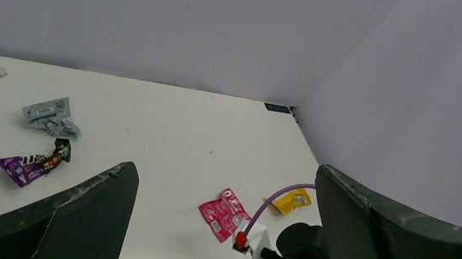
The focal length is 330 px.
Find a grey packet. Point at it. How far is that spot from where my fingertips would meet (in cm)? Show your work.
Where the fingertips would meet: pixel (224, 170), depth ~ 14.9 cm
Grey packet: pixel (51, 116), depth ~ 61.9 cm
Forward = object depth - fingertip depth = 61.9 - 14.9 = 47.0 cm
Right of the fingertips ~ -34.7 cm
Down from the fingertips ~ -5.1 cm
Total distance = sqrt(forward**2 + right**2 + down**2) = sqrt(47.0**2 + (-34.7)**2 + (-5.1)**2) = 58.6 cm
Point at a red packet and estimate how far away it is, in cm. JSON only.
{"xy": [223, 213], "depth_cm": 70.8}
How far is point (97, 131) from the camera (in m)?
0.68
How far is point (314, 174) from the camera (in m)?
0.98
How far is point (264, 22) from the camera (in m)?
0.82
